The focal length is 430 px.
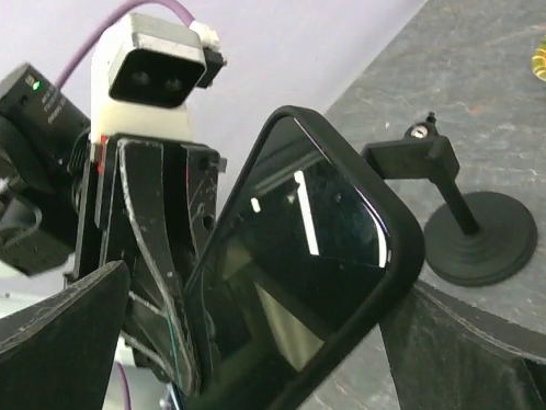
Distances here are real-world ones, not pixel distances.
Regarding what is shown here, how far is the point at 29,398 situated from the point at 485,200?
0.480m

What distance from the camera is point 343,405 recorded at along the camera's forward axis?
17.51 inches

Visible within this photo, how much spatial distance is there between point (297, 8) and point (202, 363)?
712 millimetres

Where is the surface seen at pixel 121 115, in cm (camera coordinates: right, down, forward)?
(-8.0, -4.7, 22.3)

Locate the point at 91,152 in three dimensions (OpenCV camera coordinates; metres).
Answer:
(-0.094, -0.027, 0.218)

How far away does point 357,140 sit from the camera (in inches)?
26.73

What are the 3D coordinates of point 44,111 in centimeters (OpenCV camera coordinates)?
(-14.2, -5.8, 26.0)

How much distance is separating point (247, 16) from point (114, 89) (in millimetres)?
573

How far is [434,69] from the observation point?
669 millimetres

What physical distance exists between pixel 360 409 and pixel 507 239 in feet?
0.737

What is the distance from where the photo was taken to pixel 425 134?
35.3 cm

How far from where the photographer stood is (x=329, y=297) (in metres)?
0.124

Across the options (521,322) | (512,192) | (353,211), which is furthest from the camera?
(512,192)

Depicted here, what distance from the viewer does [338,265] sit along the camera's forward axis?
0.121 m

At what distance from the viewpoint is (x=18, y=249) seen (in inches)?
12.52

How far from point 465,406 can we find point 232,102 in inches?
28.67

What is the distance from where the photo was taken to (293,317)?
13.6 cm

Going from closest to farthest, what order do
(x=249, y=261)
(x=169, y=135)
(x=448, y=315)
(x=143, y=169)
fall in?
(x=448, y=315) < (x=249, y=261) < (x=143, y=169) < (x=169, y=135)

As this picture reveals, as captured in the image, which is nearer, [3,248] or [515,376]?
[515,376]

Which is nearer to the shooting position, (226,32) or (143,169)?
(143,169)

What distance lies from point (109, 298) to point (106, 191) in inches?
3.93

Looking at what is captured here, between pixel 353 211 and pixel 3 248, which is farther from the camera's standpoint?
pixel 3 248

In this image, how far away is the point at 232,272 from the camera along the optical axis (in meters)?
0.166
